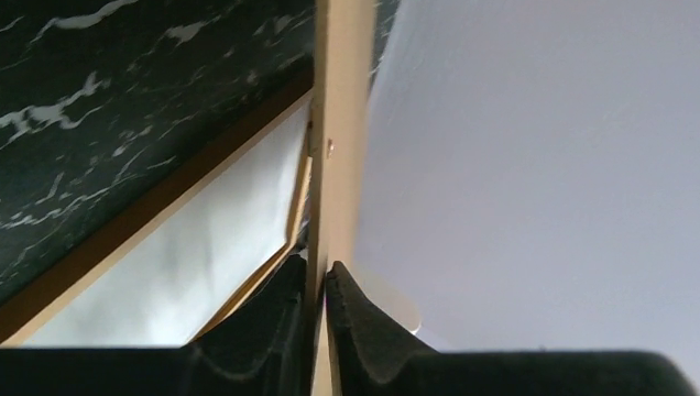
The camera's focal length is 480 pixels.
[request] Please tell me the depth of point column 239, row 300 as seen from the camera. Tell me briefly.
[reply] Depth: 65.2 cm.
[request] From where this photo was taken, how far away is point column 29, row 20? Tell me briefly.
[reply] That's 19.4 cm.
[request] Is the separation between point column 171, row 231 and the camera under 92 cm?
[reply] yes
